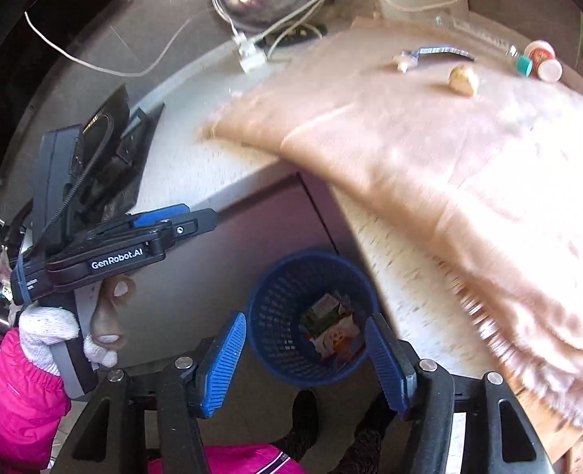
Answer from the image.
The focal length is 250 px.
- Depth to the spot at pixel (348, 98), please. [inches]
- 9.9 inches
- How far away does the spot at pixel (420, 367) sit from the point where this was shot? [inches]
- 2.6 inches
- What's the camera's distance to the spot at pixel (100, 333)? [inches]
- 5.4 inches
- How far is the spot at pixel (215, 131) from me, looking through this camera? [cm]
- 31.8 centimeters
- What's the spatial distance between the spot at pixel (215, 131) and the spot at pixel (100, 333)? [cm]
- 29.0 centimeters
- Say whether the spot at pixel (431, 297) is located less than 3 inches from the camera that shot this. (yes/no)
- no
